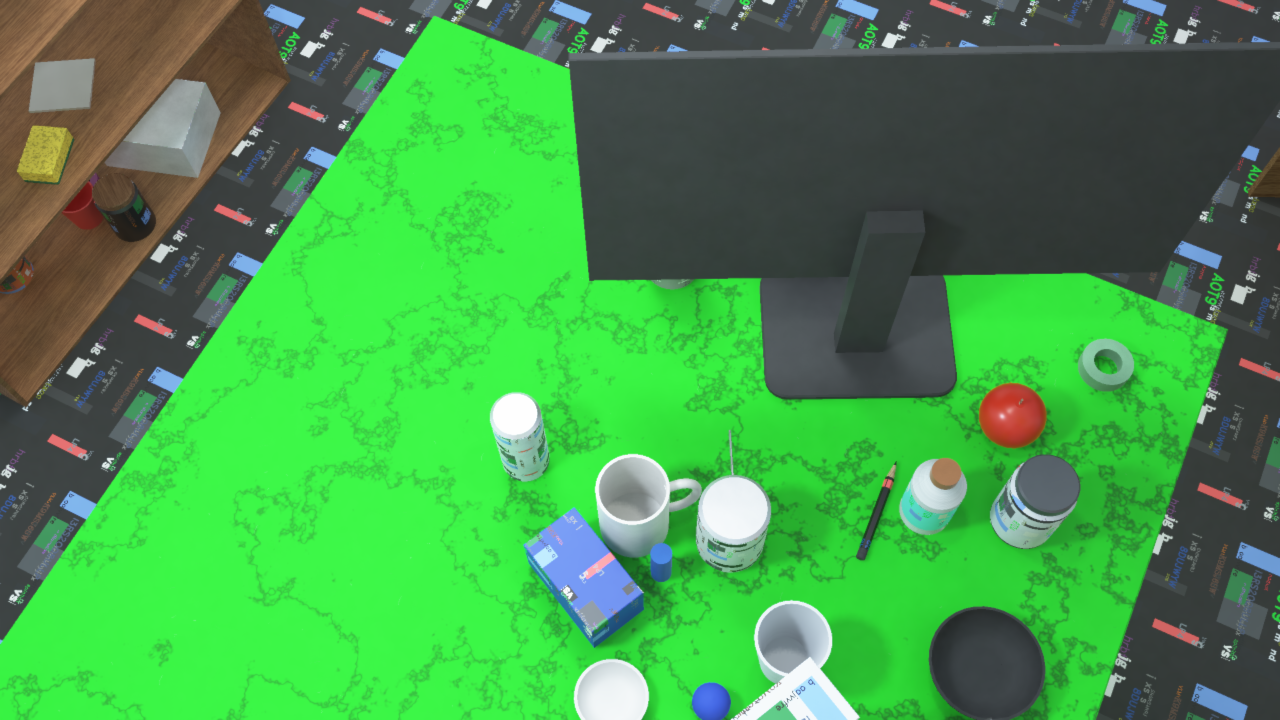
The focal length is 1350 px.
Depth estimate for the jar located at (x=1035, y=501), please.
about 1.36 metres

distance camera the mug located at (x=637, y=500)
about 1.49 metres

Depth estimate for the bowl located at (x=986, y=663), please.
about 1.41 metres

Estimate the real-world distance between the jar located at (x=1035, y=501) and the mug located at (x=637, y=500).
about 0.42 metres

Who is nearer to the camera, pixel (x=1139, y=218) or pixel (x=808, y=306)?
pixel (x=1139, y=218)

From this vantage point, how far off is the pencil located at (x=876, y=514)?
about 1.47 metres

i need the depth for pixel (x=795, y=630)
about 1.40 metres

